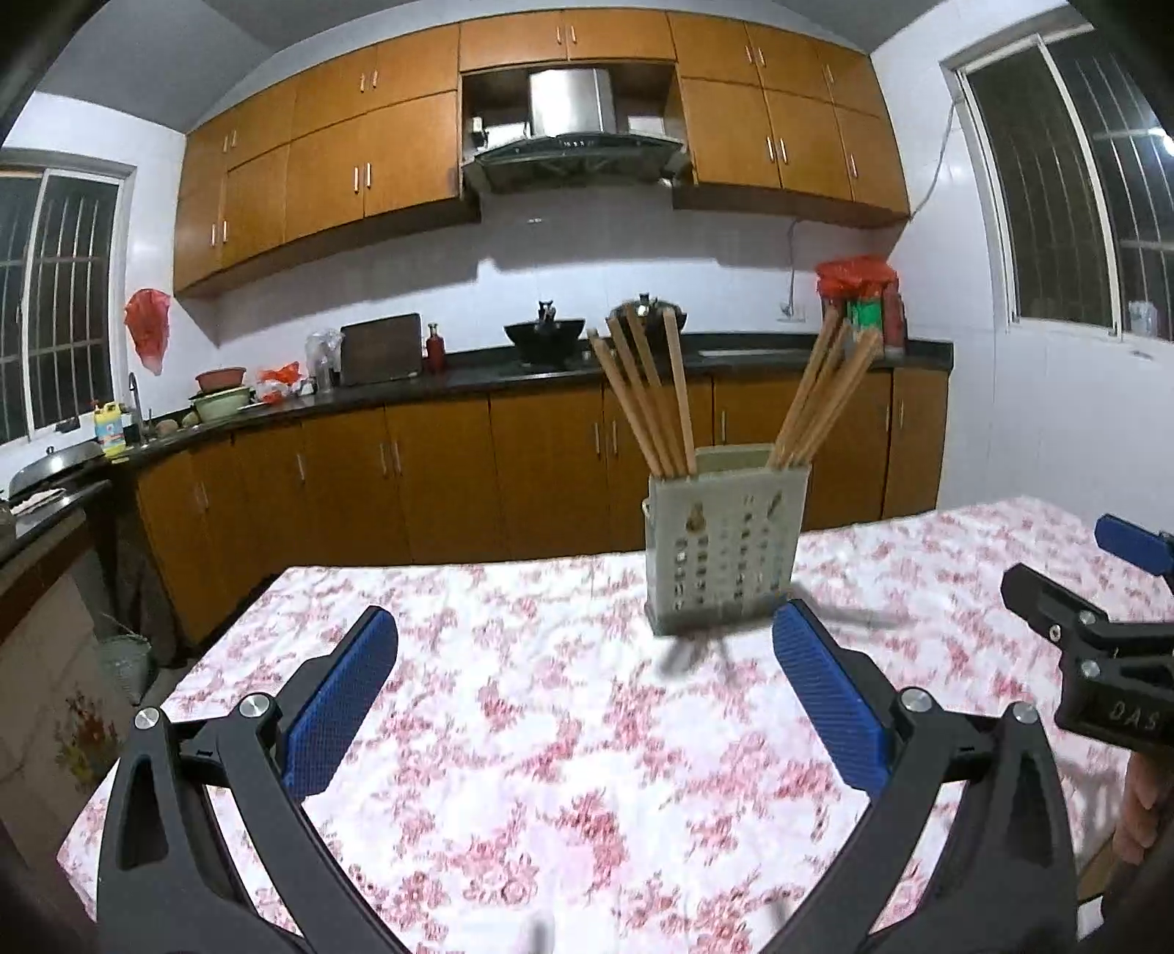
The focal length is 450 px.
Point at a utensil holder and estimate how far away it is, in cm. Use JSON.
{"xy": [719, 531], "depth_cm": 34.6}
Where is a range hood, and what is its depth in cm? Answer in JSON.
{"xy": [572, 144], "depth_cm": 135.4}
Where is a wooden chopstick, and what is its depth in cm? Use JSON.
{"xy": [646, 445], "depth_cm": 31.0}
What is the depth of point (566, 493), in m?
1.60
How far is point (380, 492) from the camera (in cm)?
156.8
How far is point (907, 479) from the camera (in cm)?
163.6
